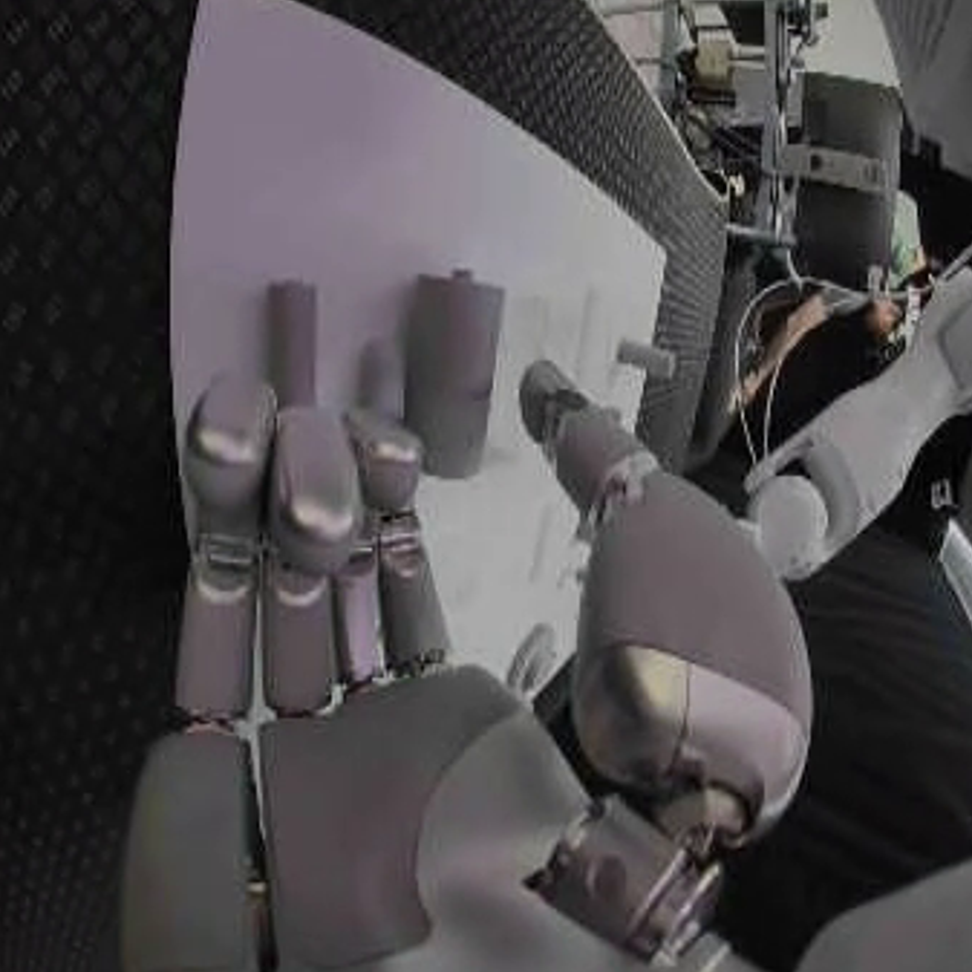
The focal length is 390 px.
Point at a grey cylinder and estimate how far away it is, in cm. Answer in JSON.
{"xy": [451, 333], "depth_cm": 13.2}
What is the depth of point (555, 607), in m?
0.344
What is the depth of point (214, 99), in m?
0.081
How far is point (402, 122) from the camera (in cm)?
12.4
